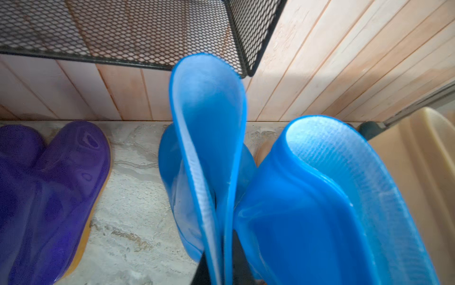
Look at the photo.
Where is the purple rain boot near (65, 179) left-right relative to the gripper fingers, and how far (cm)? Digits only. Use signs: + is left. 22.8
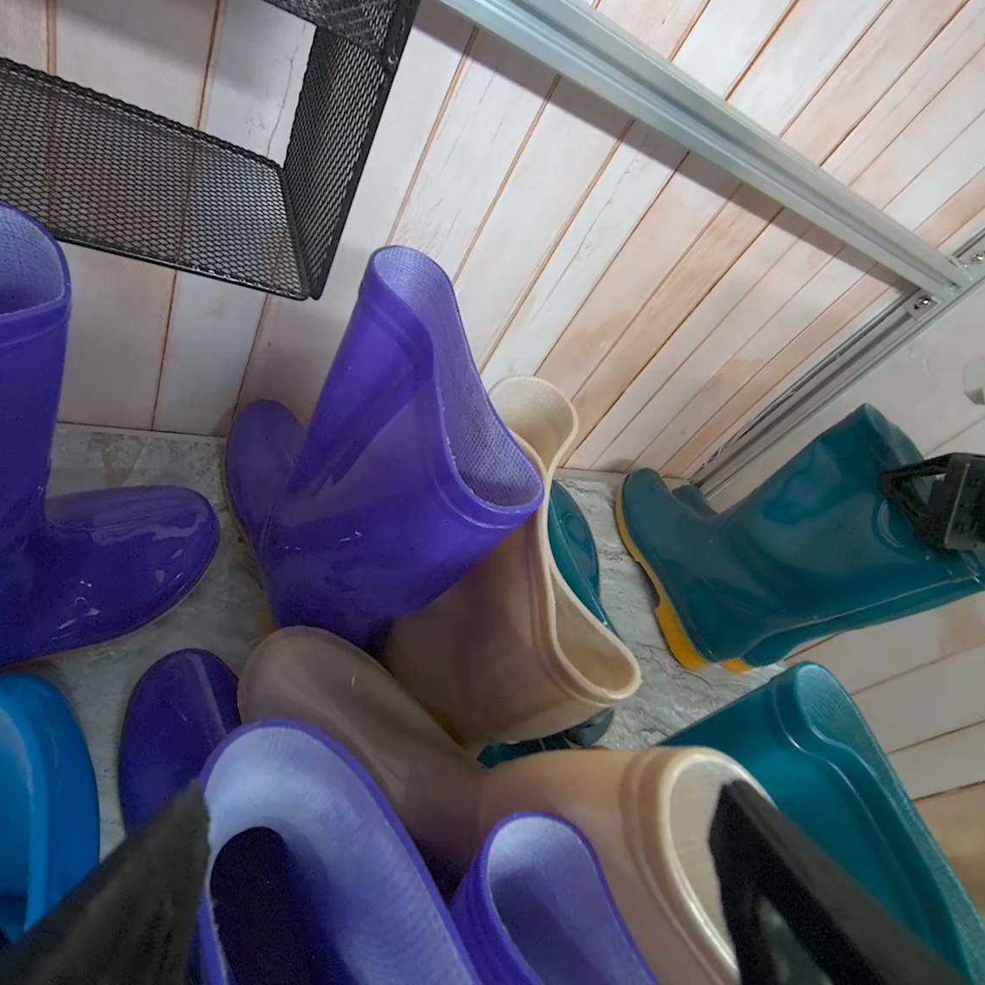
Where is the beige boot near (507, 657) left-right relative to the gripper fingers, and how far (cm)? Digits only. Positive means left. -2.2
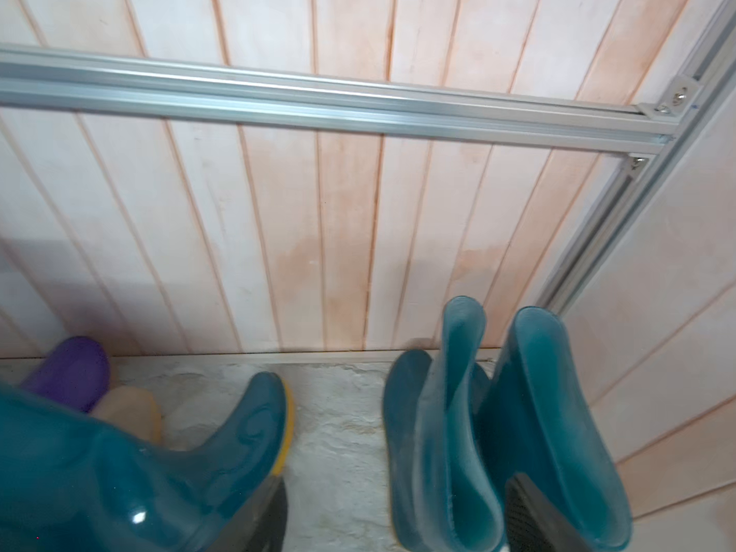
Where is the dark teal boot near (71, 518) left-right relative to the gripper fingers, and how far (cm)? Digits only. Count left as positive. 25.2
